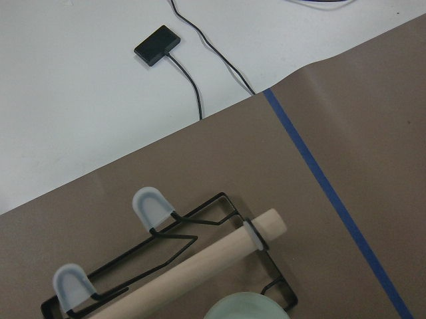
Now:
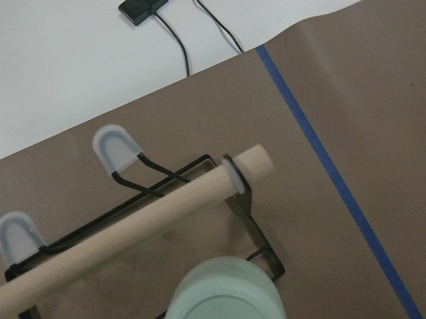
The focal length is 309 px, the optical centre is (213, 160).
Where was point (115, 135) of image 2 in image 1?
[151, 196]
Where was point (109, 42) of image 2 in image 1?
[126, 82]
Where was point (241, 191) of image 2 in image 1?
[260, 248]
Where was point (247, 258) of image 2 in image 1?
[263, 290]
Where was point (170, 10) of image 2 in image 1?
[182, 51]
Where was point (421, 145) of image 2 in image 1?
[419, 179]
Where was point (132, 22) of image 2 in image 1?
[147, 63]
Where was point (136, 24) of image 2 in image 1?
[150, 65]
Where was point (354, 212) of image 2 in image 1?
[360, 244]
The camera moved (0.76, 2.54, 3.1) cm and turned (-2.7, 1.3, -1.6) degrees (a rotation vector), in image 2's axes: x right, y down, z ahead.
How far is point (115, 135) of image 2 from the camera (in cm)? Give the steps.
Same point in image 1: (151, 196)
Lens distortion: small
Corrected for the turn = (151, 196) rotated by (2.7, -1.3, 1.6) degrees = (143, 180)
Disparity in y = 180 - 135 = 45 px
Pixels from centre = 180 - 160 = 20 px
Depth = (focal length × move down - pixels from centre × move ahead) / disparity = (309 × 2.54 - 20 × 3.1) / 45 = (784.86 - 62) / 45 = 722.86 / 45 = 16.1 cm
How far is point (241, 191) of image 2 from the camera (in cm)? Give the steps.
Same point in image 1: (260, 248)
Lens distortion: small
Corrected for the turn = (260, 248) rotated by (2.7, -1.3, 1.6) degrees = (250, 233)
Disparity in y = 233 - 191 = 42 px
Pixels from centre = 233 - 160 = 73 px
Depth = (focal length × move down - pixels from centre × move ahead) / disparity = (309 × 2.54 - 73 × 3.1) / 42 = (784.86 - 226.3) / 42 = 558.56 / 42 = 13.3 cm
